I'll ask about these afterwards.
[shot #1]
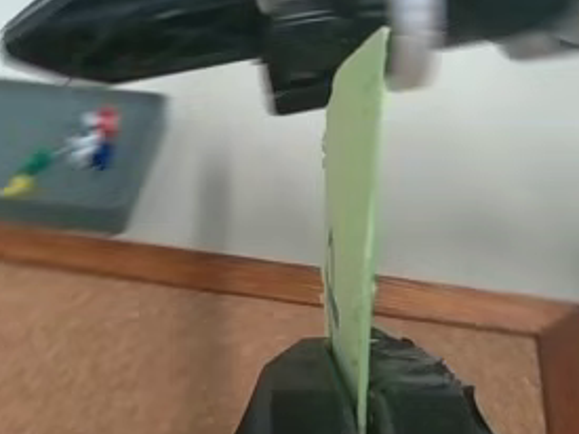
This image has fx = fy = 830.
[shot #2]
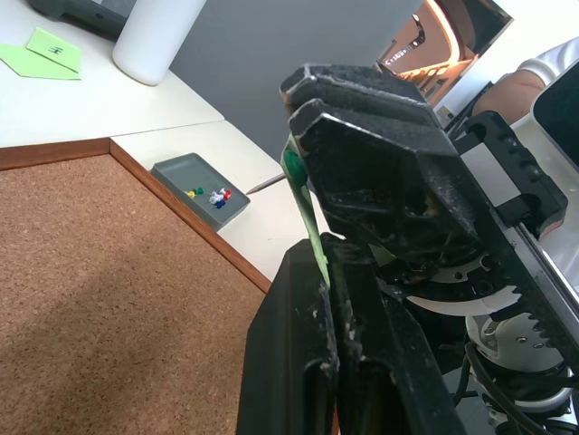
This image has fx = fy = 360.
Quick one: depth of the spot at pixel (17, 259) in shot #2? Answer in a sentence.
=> The distance from the camera to the spot at pixel (17, 259) in shot #2 comes out to 18.9 cm.
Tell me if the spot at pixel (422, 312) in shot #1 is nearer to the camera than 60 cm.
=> Yes
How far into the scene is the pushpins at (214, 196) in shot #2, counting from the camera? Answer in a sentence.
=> From where the picture was taken, the pushpins at (214, 196) in shot #2 is about 39.6 cm away.
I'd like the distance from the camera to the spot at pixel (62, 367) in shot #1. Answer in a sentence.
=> Relative to the camera, the spot at pixel (62, 367) in shot #1 sits at a depth of 24.3 cm.
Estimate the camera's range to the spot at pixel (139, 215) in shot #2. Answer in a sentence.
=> The estimated depth of the spot at pixel (139, 215) in shot #2 from the camera is 28.0 cm.
